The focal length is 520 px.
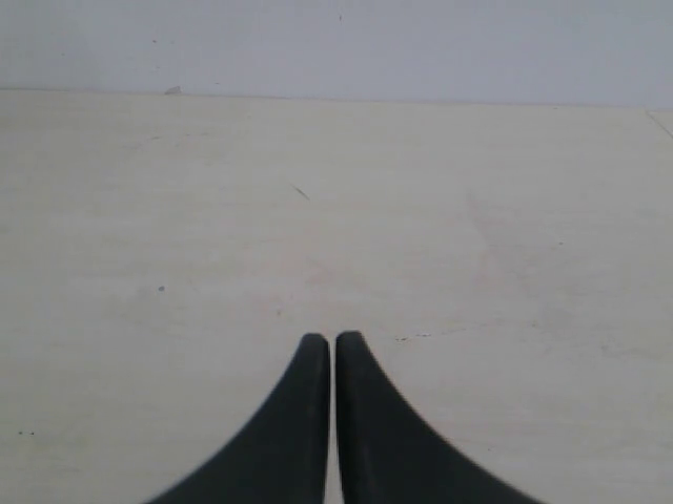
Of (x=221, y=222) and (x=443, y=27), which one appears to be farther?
(x=443, y=27)

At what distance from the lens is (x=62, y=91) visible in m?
0.668

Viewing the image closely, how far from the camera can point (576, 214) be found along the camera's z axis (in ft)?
1.543

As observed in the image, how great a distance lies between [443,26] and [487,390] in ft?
1.413

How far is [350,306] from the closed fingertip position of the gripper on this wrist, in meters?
0.250

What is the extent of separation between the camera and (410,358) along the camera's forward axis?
13.10 inches

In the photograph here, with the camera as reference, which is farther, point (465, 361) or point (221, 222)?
point (221, 222)

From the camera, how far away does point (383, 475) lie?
0.212ft

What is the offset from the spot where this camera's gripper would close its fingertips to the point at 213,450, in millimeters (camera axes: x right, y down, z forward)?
(-64, 86, 159)

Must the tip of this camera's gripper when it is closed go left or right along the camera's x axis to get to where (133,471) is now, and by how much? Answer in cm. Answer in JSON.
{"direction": "left", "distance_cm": 10.3}

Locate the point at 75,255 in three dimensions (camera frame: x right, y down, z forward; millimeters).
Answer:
(-203, 19, 408)

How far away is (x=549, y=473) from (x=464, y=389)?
2.43 inches

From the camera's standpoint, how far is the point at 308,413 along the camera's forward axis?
0.265ft

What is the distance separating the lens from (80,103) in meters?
0.642

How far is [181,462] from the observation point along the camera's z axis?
0.274 meters

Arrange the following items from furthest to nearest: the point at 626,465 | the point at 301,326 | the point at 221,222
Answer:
the point at 221,222 > the point at 301,326 > the point at 626,465

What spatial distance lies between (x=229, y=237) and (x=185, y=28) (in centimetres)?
31.3

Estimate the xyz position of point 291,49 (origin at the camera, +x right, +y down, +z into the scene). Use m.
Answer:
(-0.052, -0.216, 0.620)

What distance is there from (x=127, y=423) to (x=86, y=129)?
0.401m

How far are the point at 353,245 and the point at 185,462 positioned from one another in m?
0.210

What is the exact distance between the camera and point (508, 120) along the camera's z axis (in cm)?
63.2

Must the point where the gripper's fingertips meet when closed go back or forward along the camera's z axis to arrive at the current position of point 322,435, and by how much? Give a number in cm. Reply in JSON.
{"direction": "back", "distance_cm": 4.3}

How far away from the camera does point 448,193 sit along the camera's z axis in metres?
0.495

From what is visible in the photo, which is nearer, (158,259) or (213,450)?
(213,450)

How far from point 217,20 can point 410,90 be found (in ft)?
0.801

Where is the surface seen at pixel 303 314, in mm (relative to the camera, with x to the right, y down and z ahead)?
(-22, 59, 362)

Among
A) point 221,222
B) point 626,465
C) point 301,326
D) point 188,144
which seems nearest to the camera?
point 626,465
